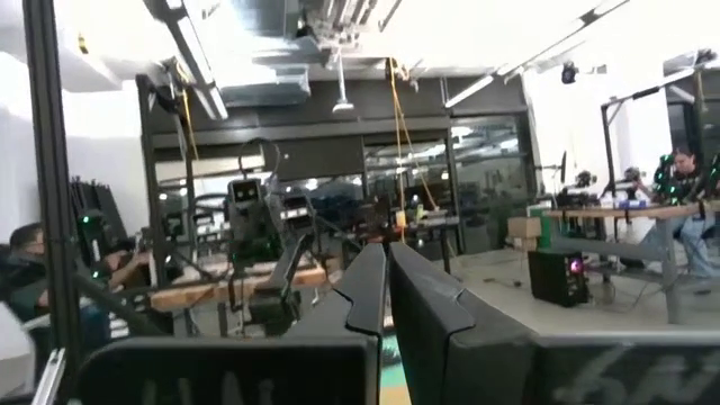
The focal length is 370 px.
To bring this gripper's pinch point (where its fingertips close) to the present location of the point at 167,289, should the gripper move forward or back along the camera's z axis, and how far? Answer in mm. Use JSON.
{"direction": "forward", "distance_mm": 2438}

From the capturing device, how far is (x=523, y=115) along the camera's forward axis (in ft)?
19.398

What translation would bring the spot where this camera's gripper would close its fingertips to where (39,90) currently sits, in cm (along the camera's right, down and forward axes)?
(-67.5, -25.0, 64.8)

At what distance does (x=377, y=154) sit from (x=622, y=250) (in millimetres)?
3320

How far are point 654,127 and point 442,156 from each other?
260.6 centimetres

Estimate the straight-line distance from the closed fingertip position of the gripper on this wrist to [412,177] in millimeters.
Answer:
5612

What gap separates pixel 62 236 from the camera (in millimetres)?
761

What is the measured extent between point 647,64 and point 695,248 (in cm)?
250.5

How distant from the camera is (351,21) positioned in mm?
4290

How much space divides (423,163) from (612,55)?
2.868 m

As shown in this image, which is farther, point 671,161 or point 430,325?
point 671,161

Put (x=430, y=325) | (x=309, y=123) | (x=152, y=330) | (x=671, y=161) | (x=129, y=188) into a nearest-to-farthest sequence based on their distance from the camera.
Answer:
(x=430, y=325) → (x=152, y=330) → (x=671, y=161) → (x=129, y=188) → (x=309, y=123)

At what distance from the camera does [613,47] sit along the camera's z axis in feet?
15.938

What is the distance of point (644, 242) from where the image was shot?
128.38 inches

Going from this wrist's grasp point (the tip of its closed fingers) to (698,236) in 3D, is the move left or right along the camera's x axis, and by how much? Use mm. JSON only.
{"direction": "right", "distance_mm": 2908}

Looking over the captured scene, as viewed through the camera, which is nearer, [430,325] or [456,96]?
[430,325]

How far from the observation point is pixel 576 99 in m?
5.124

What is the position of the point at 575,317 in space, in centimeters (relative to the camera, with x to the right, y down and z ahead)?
(194.9, 104.9, 333.3)

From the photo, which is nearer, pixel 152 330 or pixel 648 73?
pixel 152 330

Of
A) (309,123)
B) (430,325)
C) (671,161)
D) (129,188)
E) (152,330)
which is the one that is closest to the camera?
(430,325)

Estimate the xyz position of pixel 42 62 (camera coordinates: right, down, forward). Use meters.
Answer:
(-0.665, -0.292, 0.764)

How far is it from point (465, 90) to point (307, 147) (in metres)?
2.635

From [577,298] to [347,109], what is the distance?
3.883 m

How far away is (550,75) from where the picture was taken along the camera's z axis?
5.502 metres

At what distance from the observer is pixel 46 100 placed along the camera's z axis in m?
0.759

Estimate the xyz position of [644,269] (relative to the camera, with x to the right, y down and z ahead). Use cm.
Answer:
(266.8, 63.2, 344.8)

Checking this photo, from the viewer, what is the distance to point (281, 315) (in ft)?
2.396
